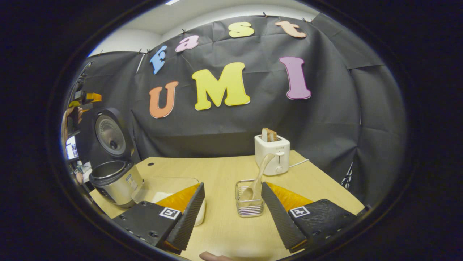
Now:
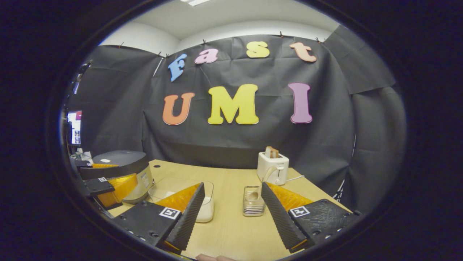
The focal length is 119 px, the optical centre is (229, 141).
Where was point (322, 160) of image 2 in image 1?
[327, 140]
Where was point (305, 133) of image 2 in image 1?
[305, 110]
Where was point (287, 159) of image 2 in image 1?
[287, 142]
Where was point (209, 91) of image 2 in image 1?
[193, 76]
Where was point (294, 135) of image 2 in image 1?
[292, 112]
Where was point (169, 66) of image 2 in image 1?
[151, 60]
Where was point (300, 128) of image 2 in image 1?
[298, 105]
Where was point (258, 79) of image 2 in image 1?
[245, 57]
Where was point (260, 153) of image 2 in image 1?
[256, 137]
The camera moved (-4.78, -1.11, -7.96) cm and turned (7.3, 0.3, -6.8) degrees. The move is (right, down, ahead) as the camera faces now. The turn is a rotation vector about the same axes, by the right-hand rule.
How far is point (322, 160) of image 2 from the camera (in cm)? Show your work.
Match in image 1: (327, 140)
Lens distortion: too large to triangulate
Estimated depth ≈ 62.0 cm
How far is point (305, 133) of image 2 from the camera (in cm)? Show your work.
Match in image 1: (305, 110)
Lens distortion: too large to triangulate
Estimated depth ≈ 65.9 cm
